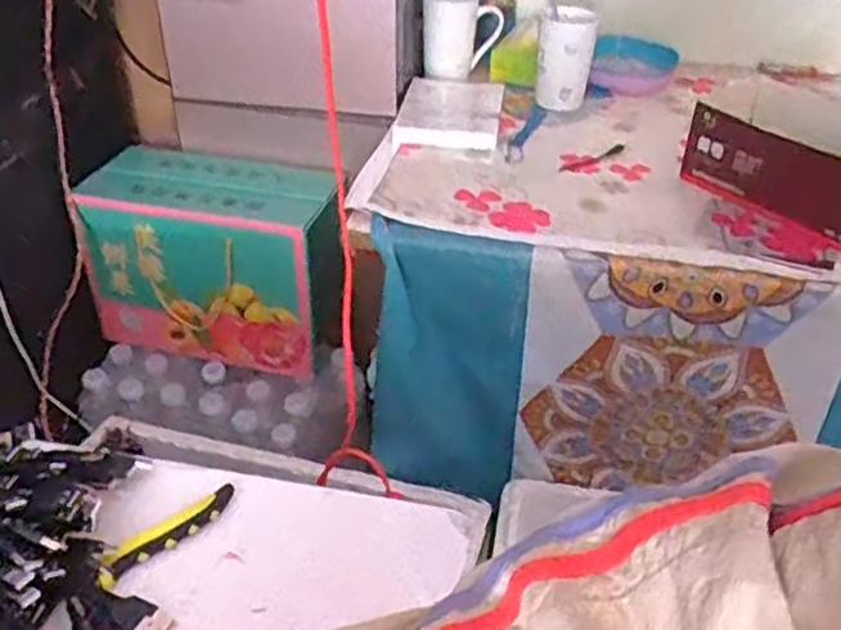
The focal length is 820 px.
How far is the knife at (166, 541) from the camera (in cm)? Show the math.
Edge pixels: (97, 579), (234, 488)
Actual size across the line of sight ≈ 11.0 cm
Size in the image = sqrt((234 - 97)^2 + (579 - 488)^2) = 164 px
Depth = focal length * actual size / size in the image = 820 * 11.0 / 164 = 55.0 cm
